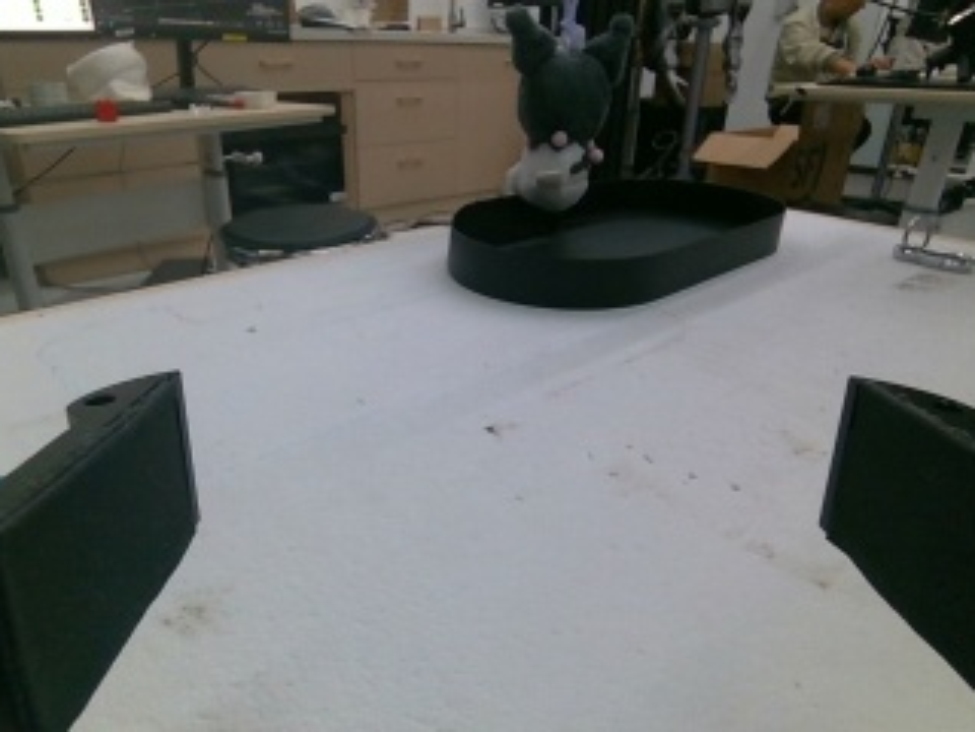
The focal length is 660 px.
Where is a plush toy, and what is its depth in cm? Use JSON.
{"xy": [568, 74], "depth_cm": 45.3}
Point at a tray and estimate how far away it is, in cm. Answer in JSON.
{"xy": [565, 263], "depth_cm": 36.8}
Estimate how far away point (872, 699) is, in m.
0.152
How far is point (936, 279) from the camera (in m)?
0.436
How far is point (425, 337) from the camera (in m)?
0.342
